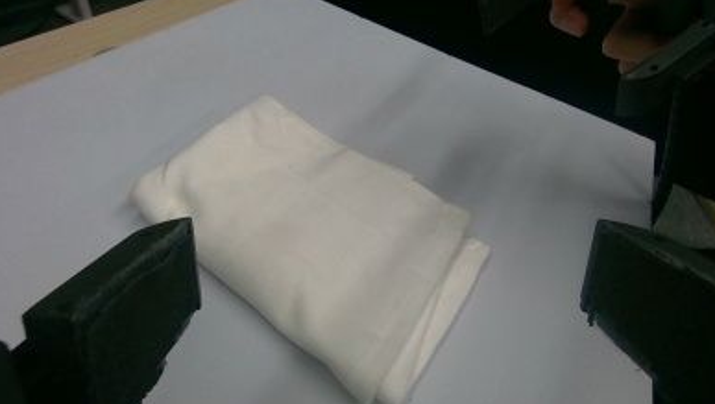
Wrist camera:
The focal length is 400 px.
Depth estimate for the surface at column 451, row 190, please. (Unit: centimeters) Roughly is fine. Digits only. 33
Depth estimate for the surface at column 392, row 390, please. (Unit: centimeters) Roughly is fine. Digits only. 20
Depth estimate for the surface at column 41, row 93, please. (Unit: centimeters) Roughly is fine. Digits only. 32
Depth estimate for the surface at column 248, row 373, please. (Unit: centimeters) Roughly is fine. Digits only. 21
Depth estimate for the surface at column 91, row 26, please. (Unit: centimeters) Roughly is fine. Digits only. 43
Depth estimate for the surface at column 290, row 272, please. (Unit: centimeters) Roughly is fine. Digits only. 22
